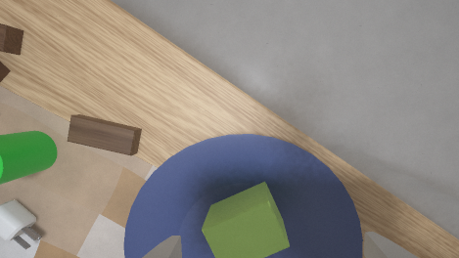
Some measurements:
The forward offset of the block at (104, 134) from the gripper's fingertips along the approach axis is fourteen centimetres.
Laterally, the block at (104, 134) lies away from the gripper tips by fifteen centimetres to the left.
Judging by the wrist camera, the tool tip reaches alignment with the block at (104, 134) by moving up.
The along-axis distance from the fingertips to the block at (245, 227) works out to nine centimetres.
